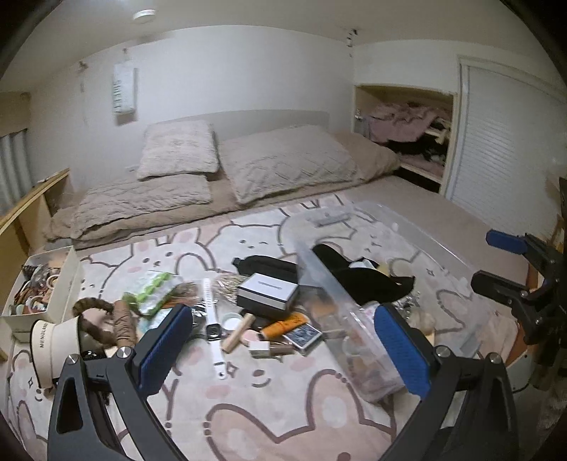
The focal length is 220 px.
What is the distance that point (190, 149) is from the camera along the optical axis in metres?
0.874

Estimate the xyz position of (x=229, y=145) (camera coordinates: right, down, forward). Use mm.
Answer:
(-268, -507, 1031)

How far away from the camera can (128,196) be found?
2.377 ft

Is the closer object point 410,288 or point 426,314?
point 426,314

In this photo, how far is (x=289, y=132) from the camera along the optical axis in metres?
1.096

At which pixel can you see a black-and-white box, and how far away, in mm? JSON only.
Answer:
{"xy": [268, 294], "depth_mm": 444}

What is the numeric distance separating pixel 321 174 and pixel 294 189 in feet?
0.546

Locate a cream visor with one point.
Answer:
(53,346)

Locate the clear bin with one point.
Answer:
(400,231)

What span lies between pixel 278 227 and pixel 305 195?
0.290m

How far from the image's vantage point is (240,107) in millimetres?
1052

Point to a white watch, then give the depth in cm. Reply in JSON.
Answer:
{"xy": [212, 326], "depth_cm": 44.1}

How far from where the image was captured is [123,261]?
0.612 metres

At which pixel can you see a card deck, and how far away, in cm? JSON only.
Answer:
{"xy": [304, 335], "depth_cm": 41.6}

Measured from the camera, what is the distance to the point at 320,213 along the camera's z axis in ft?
1.501

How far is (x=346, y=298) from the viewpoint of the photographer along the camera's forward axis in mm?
264

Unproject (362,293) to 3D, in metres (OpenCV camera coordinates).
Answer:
(0.154, 0.095, 0.385)

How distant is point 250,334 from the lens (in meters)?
0.424

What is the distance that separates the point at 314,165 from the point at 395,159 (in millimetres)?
608

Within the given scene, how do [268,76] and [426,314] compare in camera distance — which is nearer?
[426,314]

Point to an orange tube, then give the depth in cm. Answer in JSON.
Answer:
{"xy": [283, 325], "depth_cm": 42.5}

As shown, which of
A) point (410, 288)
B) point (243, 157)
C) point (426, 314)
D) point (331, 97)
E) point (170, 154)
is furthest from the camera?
point (331, 97)

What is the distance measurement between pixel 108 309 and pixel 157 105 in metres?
1.013
